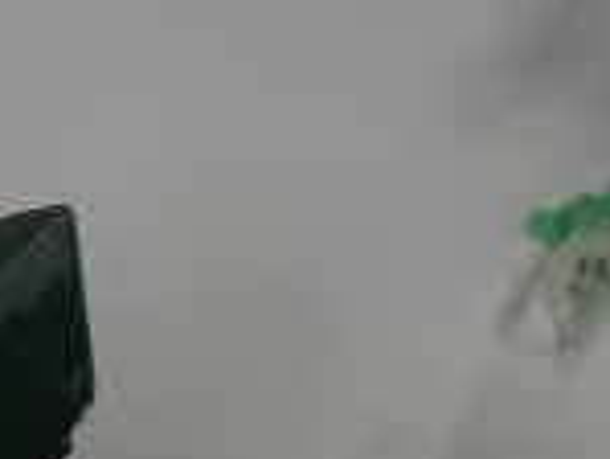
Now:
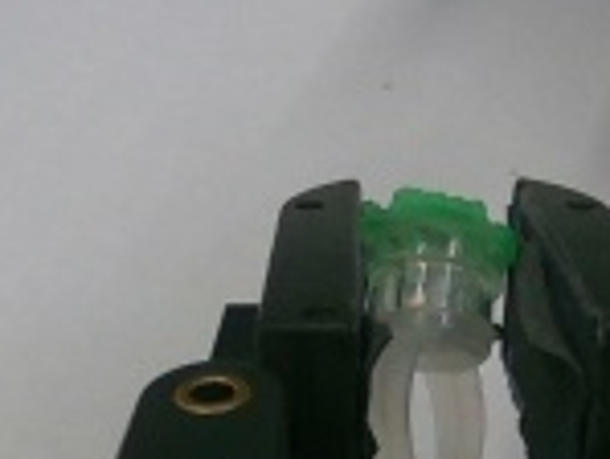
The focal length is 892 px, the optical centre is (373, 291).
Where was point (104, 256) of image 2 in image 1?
[258, 229]
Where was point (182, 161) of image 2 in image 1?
[321, 163]
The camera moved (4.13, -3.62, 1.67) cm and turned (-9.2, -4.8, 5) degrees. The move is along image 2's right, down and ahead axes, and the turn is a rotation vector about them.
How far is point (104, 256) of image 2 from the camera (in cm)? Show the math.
Match in image 1: (258, 229)
Lens distortion: small
Without the rotation = (258, 229) rotated by (9.2, 4.8, -5) degrees = (320, 91)
Disparity in x = 320 - 104 = 216 px
Pixels from centre = 320 - 373 = -53 px
Depth = (focal length * move right - pixels from centre * move ahead) / disparity = (892 * 4.13 - (-53) * 1.67) / 216 = (3683.96 - (-88.51)) / 216 = 3772.47 / 216 = 17.5 cm
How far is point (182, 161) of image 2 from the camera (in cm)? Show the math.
Match in image 1: (321, 163)
Lens distortion: small
Without the rotation = (321, 163) rotated by (9.2, 4.8, -5) degrees = (378, 15)
Disparity in x = 378 - 182 = 196 px
Pixels from centre = 378 - 373 = 5 px
Depth = (focal length * move right - pixels from centre * move ahead) / disparity = (892 * 4.13 - 5 * 1.67) / 196 = (3683.96 - 8.35) / 196 = 3675.61 / 196 = 18.8 cm
